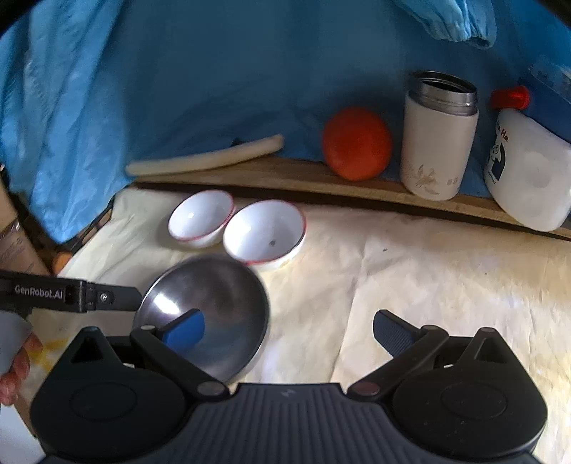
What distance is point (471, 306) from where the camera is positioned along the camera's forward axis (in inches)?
8.41

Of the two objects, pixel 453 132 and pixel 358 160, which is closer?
pixel 453 132

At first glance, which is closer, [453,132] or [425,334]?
[425,334]

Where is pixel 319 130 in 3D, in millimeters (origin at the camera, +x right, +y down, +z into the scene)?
(36, -139, 291)

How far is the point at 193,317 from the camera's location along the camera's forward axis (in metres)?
0.11

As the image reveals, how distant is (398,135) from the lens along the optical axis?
234 mm

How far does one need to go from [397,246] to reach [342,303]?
0.09m

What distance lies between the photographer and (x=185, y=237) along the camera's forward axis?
0.32 metres

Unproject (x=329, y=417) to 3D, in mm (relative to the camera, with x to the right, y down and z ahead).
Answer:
(9, 35, 47)

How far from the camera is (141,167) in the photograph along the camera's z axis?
33.1 cm

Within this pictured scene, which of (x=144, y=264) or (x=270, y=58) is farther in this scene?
(x=144, y=264)

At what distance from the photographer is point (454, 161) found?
18.7 cm

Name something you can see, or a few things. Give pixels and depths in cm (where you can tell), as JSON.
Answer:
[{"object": "pale rod", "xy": [207, 159], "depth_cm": 30.4}, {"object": "white red-capped bottle", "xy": [528, 178]}, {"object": "orange fruit", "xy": [357, 148], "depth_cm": 22.4}, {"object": "steel bowl", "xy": [221, 293], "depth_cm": 22.8}, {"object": "cream flask", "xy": [437, 143], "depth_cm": 18.2}, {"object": "wooden board", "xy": [303, 175], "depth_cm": 27.7}]

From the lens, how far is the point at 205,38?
225mm

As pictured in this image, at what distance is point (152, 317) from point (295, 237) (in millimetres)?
166

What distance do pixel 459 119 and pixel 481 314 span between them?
0.18 metres

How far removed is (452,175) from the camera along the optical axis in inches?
7.79

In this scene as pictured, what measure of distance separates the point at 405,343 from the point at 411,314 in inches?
5.79
